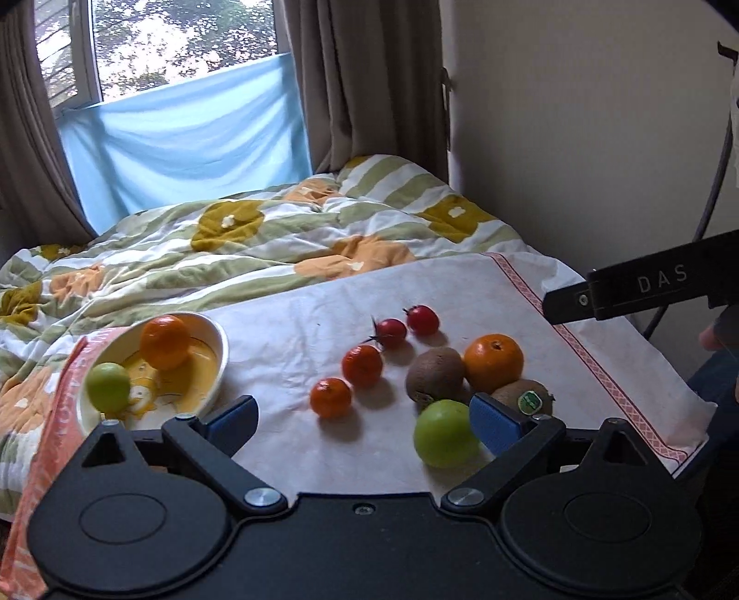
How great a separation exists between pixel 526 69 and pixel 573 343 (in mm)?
949

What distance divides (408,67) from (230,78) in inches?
29.83

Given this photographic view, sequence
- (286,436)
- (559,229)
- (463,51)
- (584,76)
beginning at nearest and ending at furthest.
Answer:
(286,436) → (584,76) → (559,229) → (463,51)

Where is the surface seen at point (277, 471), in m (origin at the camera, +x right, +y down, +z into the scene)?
(-0.072, 0.125, 0.261)

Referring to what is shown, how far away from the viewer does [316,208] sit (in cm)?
103.2

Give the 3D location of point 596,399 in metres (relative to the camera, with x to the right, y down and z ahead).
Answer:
(0.233, 0.079, 0.283)

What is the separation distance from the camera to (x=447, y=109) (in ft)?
4.120

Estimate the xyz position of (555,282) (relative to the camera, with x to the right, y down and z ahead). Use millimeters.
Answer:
(252, -50, 402)

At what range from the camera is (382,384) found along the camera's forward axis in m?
0.326

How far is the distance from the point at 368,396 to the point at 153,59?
5.786 feet

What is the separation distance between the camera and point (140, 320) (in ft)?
2.447

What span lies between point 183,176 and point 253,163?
33.7cm

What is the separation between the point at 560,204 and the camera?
2.872ft

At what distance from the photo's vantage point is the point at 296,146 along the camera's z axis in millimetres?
1418

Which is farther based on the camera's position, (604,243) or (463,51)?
(463,51)

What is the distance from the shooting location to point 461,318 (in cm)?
39.0

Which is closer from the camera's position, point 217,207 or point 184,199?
point 217,207

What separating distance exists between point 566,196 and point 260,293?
885 millimetres

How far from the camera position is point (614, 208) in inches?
26.64

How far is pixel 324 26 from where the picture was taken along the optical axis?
893 mm

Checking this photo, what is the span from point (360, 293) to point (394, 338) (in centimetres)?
10.8

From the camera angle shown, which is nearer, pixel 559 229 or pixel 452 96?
pixel 559 229

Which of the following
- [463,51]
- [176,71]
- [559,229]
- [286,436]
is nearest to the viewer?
[286,436]
